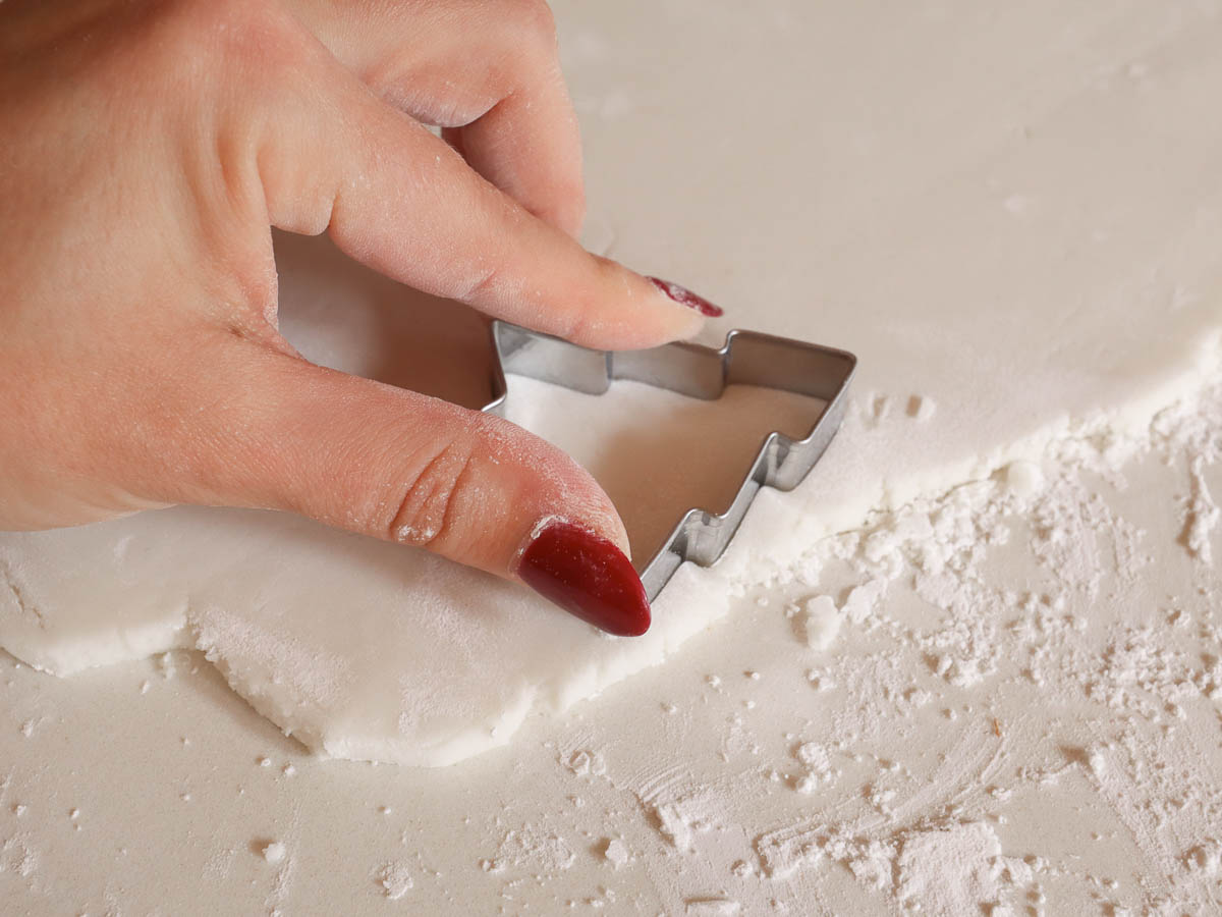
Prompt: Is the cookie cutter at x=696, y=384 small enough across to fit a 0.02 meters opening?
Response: no

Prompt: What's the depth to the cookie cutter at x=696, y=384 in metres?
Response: roughly 0.238 meters

